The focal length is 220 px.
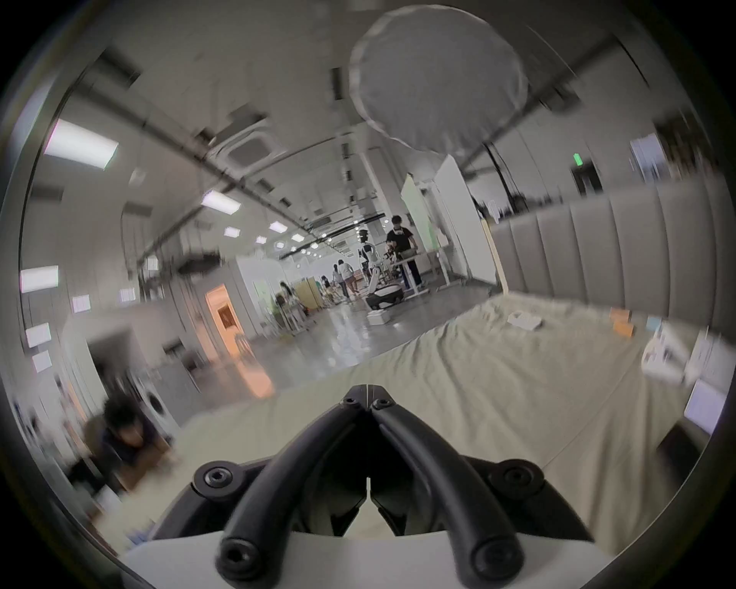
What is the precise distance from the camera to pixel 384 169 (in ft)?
15.870

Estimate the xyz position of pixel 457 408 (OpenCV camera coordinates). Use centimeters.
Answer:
(20.0, 25.5, 42.1)

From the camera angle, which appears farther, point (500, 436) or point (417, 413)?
point (417, 413)

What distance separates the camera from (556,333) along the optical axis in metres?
0.422

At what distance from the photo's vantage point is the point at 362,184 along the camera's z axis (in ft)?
18.894

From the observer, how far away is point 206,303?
585.0cm

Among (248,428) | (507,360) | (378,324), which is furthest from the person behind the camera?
(378,324)

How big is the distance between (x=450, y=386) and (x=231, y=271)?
697.2 centimetres

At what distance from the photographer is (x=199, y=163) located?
203.4cm

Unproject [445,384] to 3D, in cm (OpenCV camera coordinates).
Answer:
(20.5, 23.6, 52.3)

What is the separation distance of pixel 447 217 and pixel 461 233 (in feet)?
1.132

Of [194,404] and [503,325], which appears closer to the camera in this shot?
[503,325]

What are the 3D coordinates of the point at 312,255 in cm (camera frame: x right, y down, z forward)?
(-170.4, -119.8, 648.9)

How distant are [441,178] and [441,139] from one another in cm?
174.3

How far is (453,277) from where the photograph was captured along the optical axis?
11.839 ft

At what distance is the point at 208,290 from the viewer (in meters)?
5.818

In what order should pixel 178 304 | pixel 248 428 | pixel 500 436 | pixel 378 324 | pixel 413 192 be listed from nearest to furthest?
pixel 500 436 < pixel 248 428 < pixel 378 324 < pixel 413 192 < pixel 178 304

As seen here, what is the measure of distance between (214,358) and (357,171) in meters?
7.398

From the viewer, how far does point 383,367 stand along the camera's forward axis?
0.791 meters

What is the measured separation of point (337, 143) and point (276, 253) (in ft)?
13.128

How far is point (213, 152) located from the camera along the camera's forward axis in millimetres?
2069

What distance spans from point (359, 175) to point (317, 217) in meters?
1.808

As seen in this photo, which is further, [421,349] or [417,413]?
[421,349]
